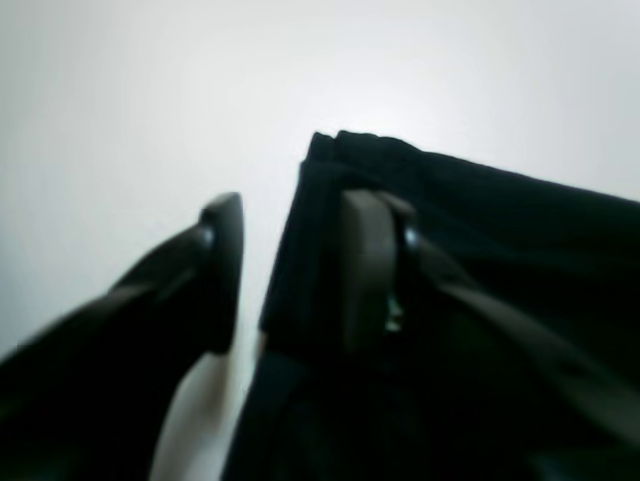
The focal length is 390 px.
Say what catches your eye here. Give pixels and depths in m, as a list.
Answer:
- T-shirt (542, 251): 0.157 m

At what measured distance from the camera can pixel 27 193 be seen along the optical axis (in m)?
0.189

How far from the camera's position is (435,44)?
0.691ft

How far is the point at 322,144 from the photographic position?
190 mm

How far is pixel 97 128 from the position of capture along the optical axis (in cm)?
20.0

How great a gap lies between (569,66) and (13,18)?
1.063ft

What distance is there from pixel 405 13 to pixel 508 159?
0.332 feet

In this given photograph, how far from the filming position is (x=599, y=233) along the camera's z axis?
15.8 centimetres

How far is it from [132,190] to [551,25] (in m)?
0.238

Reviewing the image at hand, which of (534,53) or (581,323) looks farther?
(534,53)

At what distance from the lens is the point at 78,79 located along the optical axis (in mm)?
210

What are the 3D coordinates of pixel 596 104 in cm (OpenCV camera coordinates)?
(13.6, -6.7, 19.7)

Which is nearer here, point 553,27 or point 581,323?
point 581,323

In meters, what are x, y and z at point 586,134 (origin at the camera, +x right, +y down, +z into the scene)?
(0.128, -0.051, 0.192)

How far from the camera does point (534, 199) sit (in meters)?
0.161

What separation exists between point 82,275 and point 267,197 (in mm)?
95

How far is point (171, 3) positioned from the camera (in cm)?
22.5
